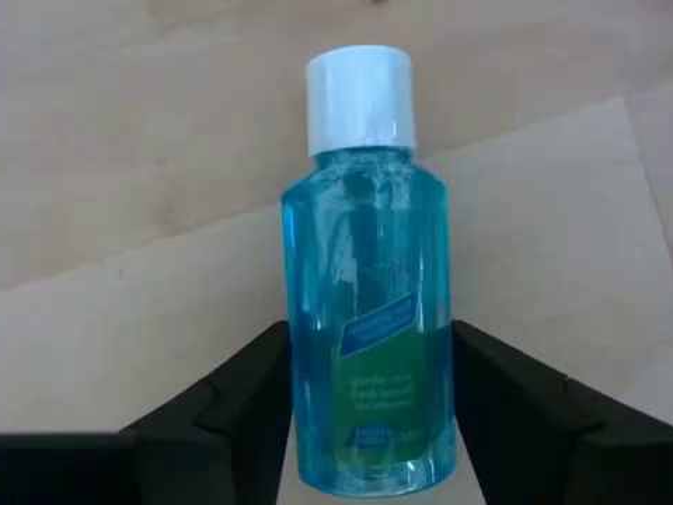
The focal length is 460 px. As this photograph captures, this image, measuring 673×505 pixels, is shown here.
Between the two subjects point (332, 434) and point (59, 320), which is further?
point (59, 320)

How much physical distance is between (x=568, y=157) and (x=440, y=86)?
0.034 metres

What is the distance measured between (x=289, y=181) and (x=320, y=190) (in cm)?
2.0

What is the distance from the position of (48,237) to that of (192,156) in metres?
0.040

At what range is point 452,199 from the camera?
107 mm

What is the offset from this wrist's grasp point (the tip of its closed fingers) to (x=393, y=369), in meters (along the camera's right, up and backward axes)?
(0.003, -0.002, 0.024)

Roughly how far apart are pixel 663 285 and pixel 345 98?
0.284 ft

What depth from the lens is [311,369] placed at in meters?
0.089

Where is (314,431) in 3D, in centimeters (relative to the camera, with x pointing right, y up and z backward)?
(-0.4, -3.5, -8.9)

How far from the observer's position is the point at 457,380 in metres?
0.095

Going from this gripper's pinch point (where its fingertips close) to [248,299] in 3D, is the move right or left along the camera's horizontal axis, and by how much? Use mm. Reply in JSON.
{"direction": "left", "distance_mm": 28}

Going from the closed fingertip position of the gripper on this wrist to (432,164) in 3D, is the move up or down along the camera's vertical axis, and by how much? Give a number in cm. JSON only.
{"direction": "up", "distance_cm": 4.1}

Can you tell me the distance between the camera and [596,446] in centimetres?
5.5

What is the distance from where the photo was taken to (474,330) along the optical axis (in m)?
0.098

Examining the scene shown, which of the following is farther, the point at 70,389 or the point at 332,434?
the point at 70,389

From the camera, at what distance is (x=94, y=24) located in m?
0.105

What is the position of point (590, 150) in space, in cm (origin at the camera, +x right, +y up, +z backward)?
(5.9, 2.4, -10.7)

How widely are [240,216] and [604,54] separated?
93mm

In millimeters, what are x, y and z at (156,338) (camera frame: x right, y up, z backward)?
(-43, -21, -108)

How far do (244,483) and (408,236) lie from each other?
5.1 cm

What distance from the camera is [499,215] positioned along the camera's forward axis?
0.352ft

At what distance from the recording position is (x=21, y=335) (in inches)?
4.21

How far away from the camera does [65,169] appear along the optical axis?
4.16 inches

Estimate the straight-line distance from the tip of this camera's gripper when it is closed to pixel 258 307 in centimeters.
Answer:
2.7
